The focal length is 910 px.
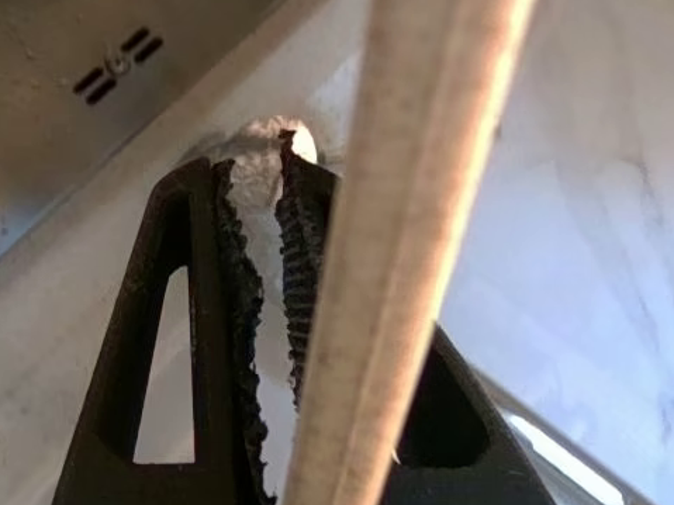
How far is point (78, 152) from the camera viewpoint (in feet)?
1.268

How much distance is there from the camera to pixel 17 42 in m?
0.400

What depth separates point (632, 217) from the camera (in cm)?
54.1

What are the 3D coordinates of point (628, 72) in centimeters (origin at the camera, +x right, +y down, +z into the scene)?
(17.1, -11.0, 58.7)

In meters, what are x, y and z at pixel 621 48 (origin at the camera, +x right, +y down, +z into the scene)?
(0.170, -0.126, 0.594)

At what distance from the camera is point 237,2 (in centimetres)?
43.5

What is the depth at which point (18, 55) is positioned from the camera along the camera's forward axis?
399mm

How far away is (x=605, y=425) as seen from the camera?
48.6 cm

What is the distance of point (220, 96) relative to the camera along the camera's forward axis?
0.419 meters

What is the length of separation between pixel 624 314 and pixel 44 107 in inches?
12.59

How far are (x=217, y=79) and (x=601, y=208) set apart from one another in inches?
9.47

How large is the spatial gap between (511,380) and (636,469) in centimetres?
7.1

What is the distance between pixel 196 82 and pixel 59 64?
0.209 ft

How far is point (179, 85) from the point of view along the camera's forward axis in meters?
0.411

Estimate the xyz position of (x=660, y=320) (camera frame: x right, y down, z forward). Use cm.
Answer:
(16.5, 3.5, 51.8)

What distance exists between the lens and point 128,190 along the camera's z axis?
390mm
